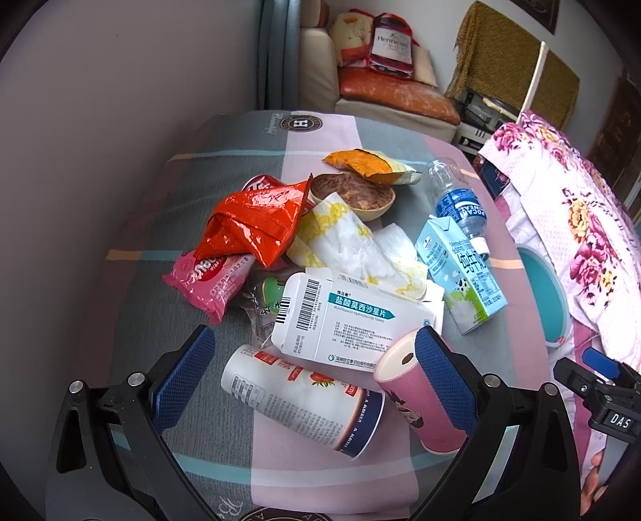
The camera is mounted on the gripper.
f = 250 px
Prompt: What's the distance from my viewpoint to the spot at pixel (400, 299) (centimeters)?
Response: 20.0 centimeters

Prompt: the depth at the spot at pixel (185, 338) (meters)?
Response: 0.197 meters

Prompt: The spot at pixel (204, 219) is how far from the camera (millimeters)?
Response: 275 millimeters

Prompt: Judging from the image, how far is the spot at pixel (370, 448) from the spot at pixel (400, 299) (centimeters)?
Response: 13.2 centimeters

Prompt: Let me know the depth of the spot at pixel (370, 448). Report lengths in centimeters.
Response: 15.7 centimeters

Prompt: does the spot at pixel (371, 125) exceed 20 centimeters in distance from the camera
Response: yes

